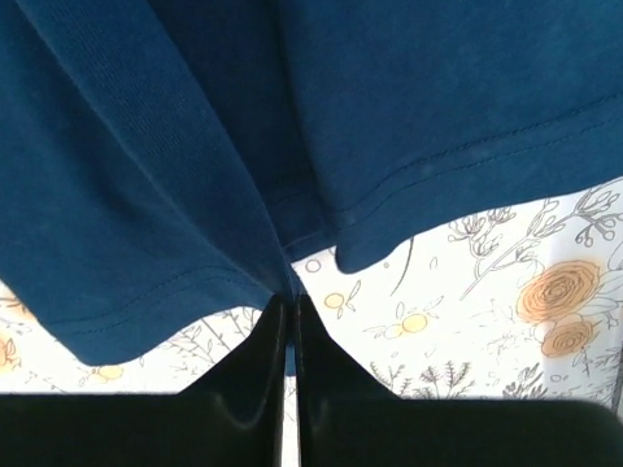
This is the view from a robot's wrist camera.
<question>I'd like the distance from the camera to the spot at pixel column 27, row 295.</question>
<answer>6.4in</answer>
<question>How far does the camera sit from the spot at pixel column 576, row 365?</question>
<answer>10.8in</answer>
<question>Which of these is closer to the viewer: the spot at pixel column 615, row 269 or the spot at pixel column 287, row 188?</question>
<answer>The spot at pixel column 287, row 188</answer>
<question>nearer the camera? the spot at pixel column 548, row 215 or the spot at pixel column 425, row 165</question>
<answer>The spot at pixel column 425, row 165</answer>
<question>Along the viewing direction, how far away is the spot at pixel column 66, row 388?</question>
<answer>8.3in</answer>
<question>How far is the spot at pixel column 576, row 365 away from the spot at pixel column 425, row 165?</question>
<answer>7.1in</answer>
